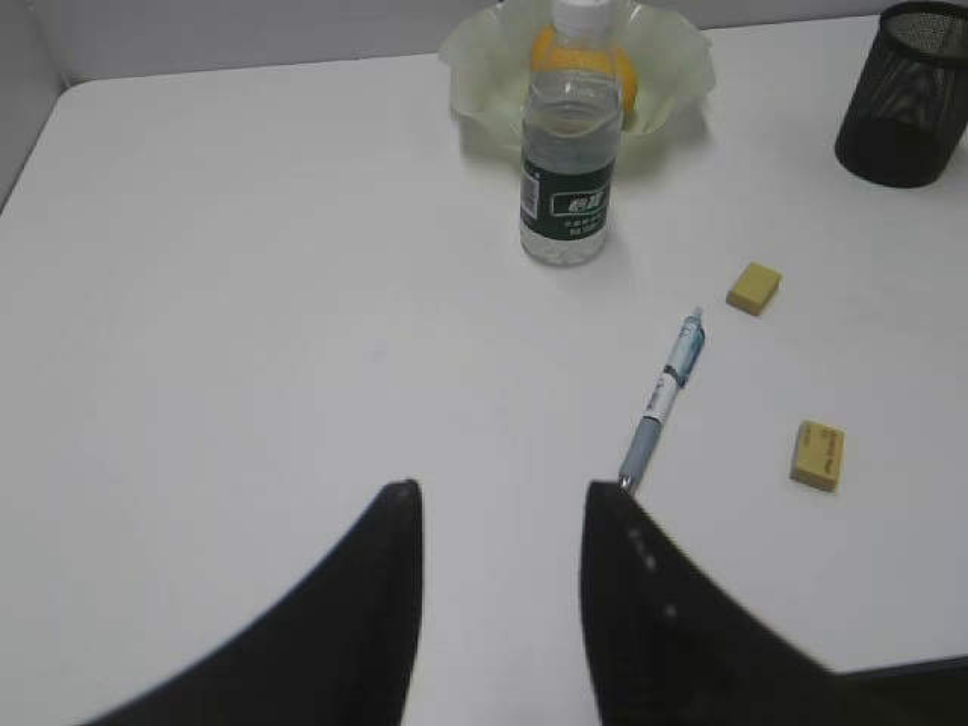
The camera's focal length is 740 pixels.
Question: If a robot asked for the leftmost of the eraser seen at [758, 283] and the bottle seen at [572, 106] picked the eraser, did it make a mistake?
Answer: yes

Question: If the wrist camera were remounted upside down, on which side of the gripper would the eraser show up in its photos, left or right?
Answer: left

